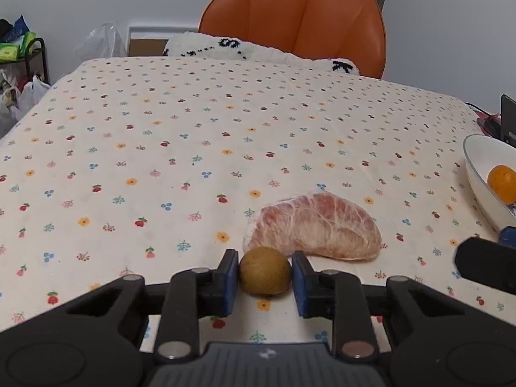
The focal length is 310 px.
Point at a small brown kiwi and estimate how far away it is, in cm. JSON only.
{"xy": [264, 268], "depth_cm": 14.5}
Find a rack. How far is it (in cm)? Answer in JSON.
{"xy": [25, 60], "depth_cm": 112.6}
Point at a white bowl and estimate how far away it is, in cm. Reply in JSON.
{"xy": [483, 152], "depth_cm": 30.7}
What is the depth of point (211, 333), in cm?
13.8
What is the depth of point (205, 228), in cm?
18.9
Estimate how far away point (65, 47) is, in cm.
134.0
